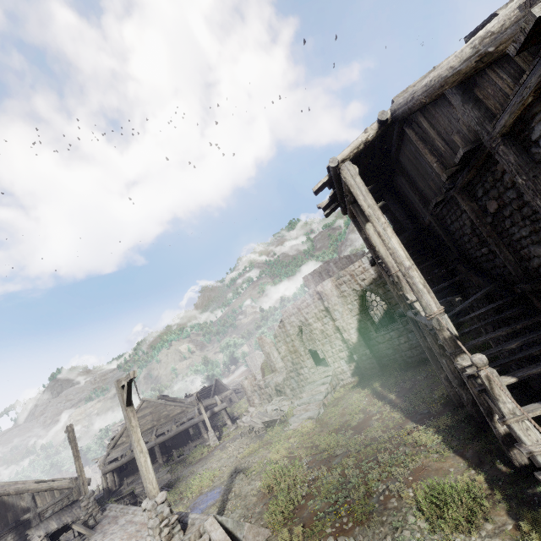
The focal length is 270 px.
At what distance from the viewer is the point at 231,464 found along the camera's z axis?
16.8 metres

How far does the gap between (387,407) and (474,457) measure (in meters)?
7.07

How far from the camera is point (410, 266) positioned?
7.35 m

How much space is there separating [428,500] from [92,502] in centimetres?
1623

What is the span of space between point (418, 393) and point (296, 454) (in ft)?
22.7

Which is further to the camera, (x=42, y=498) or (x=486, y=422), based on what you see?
(x=42, y=498)

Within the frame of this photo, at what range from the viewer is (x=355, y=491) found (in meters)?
8.30

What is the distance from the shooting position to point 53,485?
19297mm

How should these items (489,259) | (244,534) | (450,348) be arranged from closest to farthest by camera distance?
(450,348)
(489,259)
(244,534)

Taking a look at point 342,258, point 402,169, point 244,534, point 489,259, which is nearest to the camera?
point 489,259

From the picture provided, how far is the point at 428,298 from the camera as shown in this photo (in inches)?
279

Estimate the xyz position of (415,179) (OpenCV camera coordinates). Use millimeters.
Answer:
(5029, -3152, 9383)

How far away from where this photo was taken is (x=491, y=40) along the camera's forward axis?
3908 mm

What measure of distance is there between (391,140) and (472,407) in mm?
9124

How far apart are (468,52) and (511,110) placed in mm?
1196

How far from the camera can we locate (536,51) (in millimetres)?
3607

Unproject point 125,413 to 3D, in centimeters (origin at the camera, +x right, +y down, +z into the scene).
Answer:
(-454, 449, 848)

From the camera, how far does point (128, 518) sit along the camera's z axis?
11.4 m

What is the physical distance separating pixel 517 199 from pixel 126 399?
11.3 meters

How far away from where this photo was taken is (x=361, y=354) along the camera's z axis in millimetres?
19281

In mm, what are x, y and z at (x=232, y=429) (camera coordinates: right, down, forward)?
(-3685, 15610, 26500)
